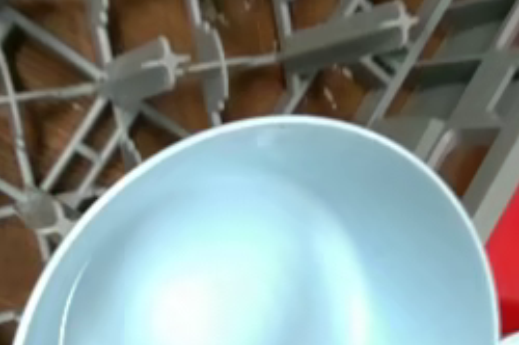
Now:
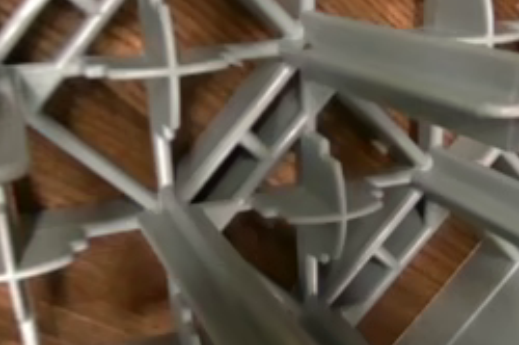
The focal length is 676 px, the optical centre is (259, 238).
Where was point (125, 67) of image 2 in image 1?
out of view
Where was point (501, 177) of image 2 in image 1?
hidden
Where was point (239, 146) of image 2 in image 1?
[81, 157]
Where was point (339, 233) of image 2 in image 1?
hidden
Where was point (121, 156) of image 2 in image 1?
[0, 173]
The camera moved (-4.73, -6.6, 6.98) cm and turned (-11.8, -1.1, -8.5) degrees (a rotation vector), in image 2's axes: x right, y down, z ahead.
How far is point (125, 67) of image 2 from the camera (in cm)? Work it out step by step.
Same point in image 1: out of view, so can't triangulate
Depth by eye ≈ 14.1 cm
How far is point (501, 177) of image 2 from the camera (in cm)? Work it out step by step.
Same point in image 1: hidden, so can't triangulate
Depth by eye ≈ 16.2 cm
